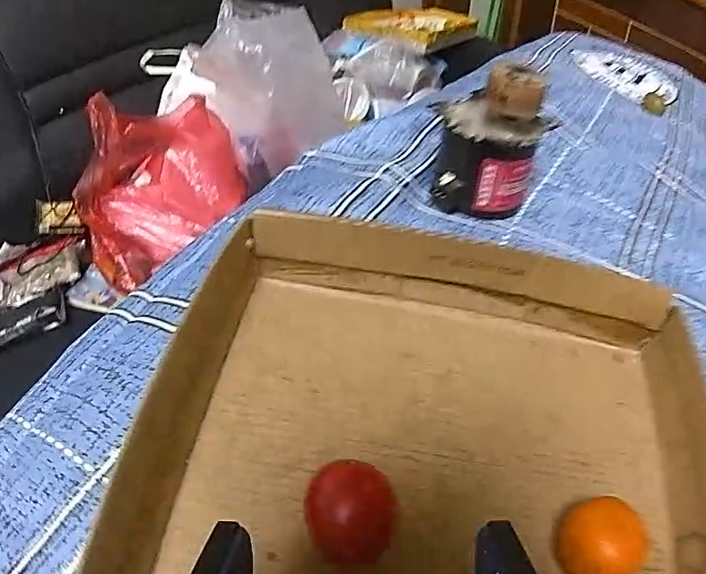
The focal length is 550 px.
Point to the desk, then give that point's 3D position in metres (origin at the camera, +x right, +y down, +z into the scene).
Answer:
[704, 235], at (0.242, -0.047, 0.330)

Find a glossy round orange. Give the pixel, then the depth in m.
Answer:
(601,542), 0.152 m

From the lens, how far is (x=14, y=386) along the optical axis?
0.624m

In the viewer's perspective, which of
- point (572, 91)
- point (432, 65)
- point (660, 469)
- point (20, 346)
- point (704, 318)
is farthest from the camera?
point (432, 65)

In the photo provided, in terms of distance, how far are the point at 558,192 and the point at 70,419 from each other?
0.311 metres

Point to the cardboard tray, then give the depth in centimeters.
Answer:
[462,271], 24.1 centimeters

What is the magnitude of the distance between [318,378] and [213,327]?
47 mm

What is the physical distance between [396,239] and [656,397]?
0.456 ft

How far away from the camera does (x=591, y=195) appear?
346 mm

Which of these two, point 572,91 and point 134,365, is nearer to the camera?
point 134,365

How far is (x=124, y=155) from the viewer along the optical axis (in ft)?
2.124

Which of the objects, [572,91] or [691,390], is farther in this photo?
[572,91]

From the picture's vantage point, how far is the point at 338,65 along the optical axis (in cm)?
92.9

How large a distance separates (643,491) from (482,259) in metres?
0.121

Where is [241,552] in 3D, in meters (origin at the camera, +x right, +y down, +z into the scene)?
(-0.023, 0.053, 0.102)

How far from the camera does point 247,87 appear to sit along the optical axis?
26.76 inches

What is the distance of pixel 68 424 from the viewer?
0.635ft

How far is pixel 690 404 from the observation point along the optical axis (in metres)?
0.199

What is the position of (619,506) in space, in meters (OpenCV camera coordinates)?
(0.091, 0.071, 0.161)

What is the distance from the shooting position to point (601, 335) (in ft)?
0.814

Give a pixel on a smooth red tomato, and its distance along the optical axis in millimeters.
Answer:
(350, 510), 148 millimeters
